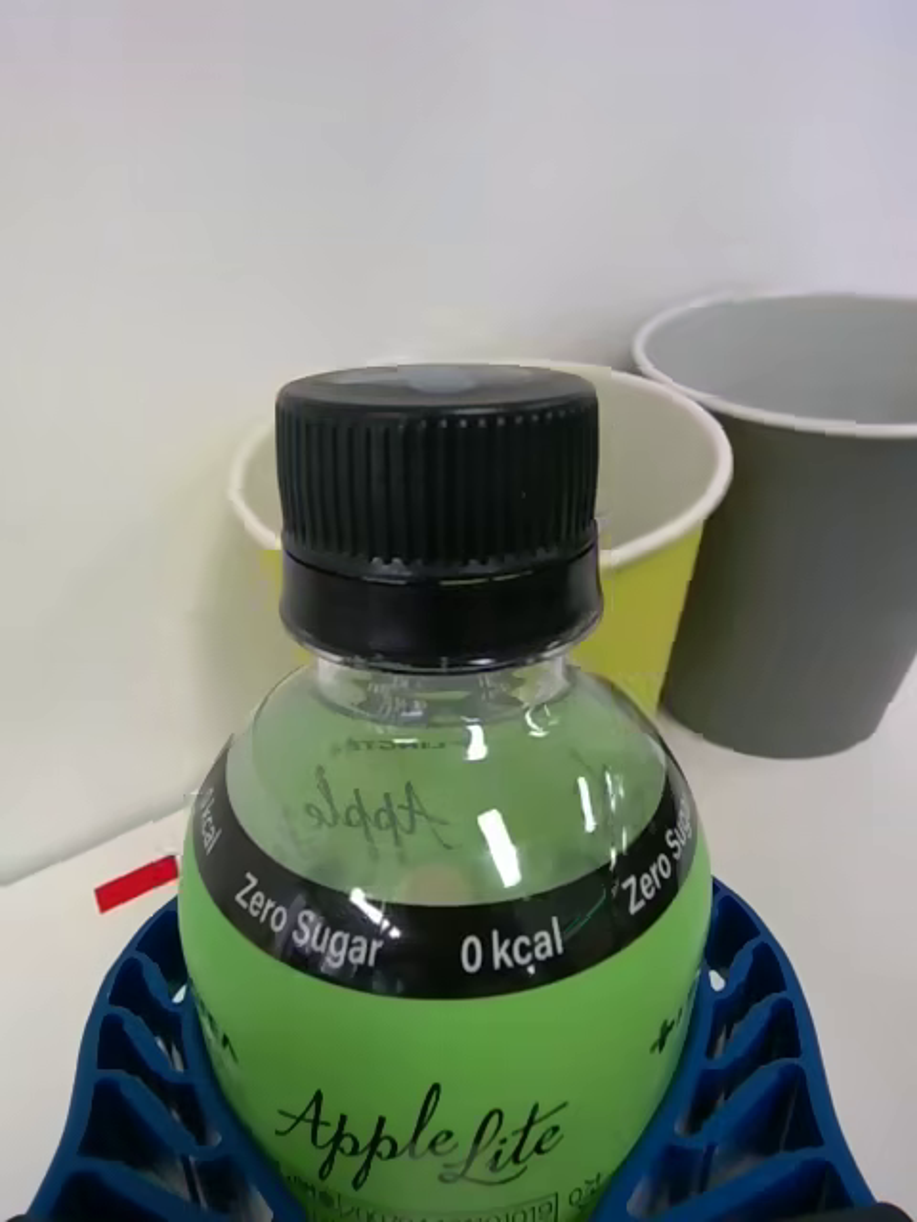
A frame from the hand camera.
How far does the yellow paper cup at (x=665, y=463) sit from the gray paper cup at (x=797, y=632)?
About 124 millimetres.
